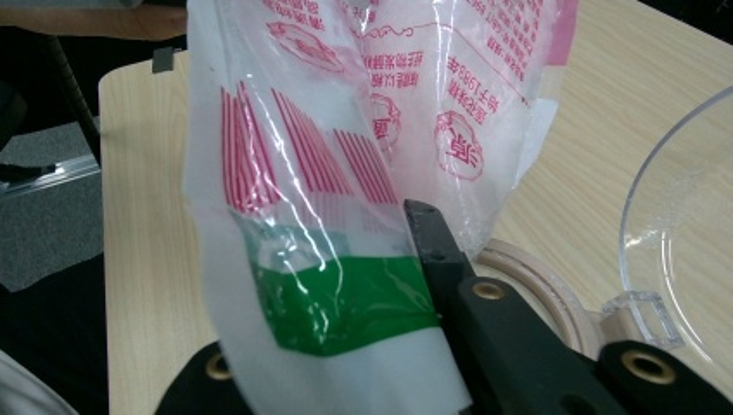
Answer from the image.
camera range to the surface at 664,256: 115 mm
camera range to the surface at 642,121: 316 mm
camera range to the surface at 95,144: 338 mm
camera range to the surface at 645,120: 317 mm
